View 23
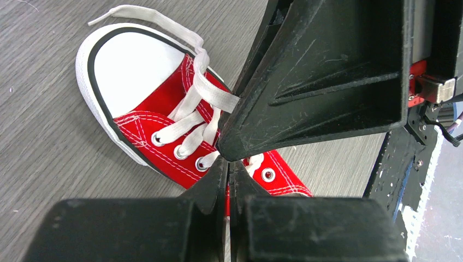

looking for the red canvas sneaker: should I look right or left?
Left

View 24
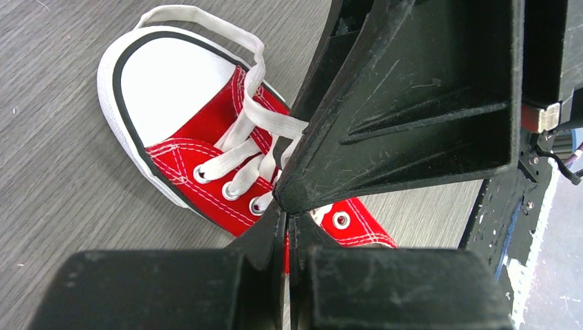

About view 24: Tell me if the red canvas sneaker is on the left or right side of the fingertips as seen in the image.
Left

